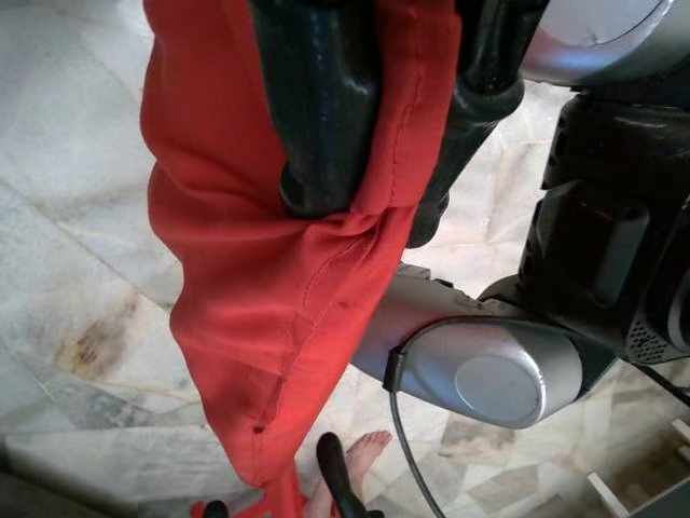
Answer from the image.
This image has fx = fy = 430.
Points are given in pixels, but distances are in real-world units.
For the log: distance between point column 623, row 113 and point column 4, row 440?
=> My estimate is 1.281 meters.
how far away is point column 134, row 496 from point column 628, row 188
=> Somewhere around 1.374 meters.
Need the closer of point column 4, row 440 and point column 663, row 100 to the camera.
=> The nearer one is point column 663, row 100.
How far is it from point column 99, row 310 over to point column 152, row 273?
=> Straight line: 0.138 meters.
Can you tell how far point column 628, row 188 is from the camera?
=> It's roughly 0.191 meters from the lens.
